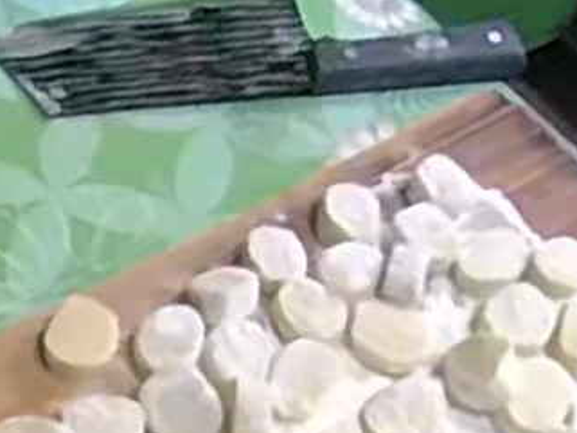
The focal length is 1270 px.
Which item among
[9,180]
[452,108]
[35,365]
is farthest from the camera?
[452,108]

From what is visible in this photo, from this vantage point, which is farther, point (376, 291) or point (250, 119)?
point (250, 119)

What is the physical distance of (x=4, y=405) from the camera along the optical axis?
509 mm

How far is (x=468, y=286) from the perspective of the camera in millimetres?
578

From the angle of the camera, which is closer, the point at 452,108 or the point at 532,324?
the point at 532,324

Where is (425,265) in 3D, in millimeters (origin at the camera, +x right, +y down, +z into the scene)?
(60, 21, 571)

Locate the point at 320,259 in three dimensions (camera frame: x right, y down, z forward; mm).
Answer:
(14, 19, 559)

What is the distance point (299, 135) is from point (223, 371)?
16.8cm

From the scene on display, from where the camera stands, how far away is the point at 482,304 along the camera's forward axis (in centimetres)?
57.3

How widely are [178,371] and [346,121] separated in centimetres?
20.7

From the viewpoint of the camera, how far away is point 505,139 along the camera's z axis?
2.134 ft

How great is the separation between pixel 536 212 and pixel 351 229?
0.100 metres

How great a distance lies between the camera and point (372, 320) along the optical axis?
0.551 meters

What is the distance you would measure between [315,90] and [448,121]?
0.069m

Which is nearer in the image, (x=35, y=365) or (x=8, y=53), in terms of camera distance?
(x=35, y=365)

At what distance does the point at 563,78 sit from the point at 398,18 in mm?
723

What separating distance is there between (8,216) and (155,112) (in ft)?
0.328

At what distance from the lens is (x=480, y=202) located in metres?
0.609

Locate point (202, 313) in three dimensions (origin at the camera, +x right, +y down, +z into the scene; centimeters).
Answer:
(-3.6, 4.1, 53.4)

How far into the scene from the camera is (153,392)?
501 millimetres

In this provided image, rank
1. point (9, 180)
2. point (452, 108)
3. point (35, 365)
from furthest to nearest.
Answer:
1. point (452, 108)
2. point (9, 180)
3. point (35, 365)

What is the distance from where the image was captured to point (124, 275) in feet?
1.840

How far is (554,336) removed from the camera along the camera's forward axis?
1.849 feet
